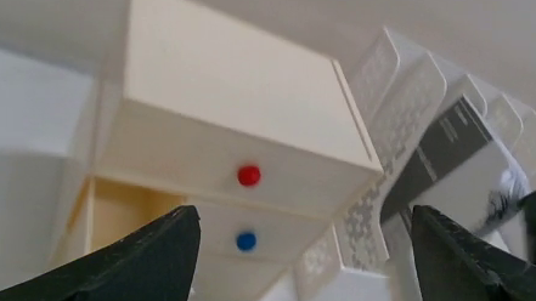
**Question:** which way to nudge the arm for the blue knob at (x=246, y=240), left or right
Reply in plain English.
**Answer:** To bring the tool in line with the blue knob at (x=246, y=240), nudge it left.

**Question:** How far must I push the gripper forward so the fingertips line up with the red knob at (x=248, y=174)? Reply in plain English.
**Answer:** Looking down the gripper's axis, the fingertips are behind the red knob at (x=248, y=174) by 15.2 cm.

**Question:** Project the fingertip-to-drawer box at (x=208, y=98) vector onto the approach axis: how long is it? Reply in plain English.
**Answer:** The fingertips would draw level with the drawer box at (x=208, y=98) after a forward move of 18.1 cm.

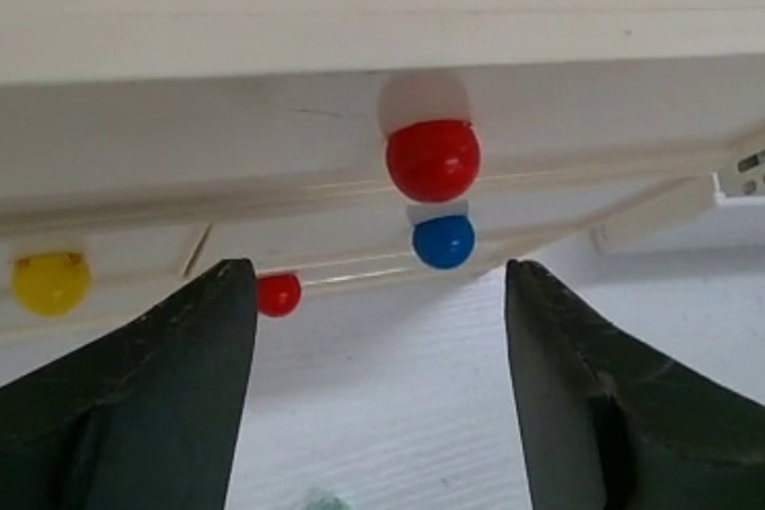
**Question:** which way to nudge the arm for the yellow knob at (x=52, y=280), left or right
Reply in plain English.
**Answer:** To bring the tool in line with the yellow knob at (x=52, y=280), nudge it left.

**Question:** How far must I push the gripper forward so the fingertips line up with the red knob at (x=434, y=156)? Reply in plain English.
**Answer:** Looking down the gripper's axis, the fingertips are behind the red knob at (x=434, y=156) by 2.3 cm.

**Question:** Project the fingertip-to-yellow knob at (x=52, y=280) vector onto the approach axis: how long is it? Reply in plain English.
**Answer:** The fingertips would draw level with the yellow knob at (x=52, y=280) after a forward move of 2.8 cm.

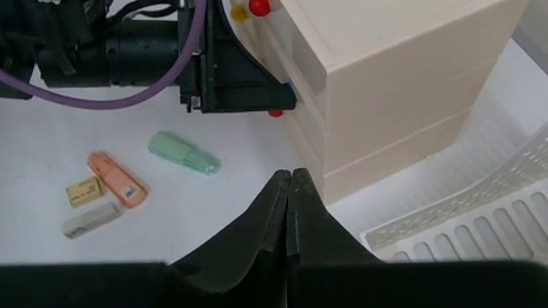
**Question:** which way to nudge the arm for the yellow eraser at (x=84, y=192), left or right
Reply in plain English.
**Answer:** To bring the tool in line with the yellow eraser at (x=84, y=192), nudge it left.

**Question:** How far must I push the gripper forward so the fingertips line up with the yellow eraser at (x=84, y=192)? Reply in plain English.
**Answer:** Looking down the gripper's axis, the fingertips are behind the yellow eraser at (x=84, y=192) by 18.1 cm.

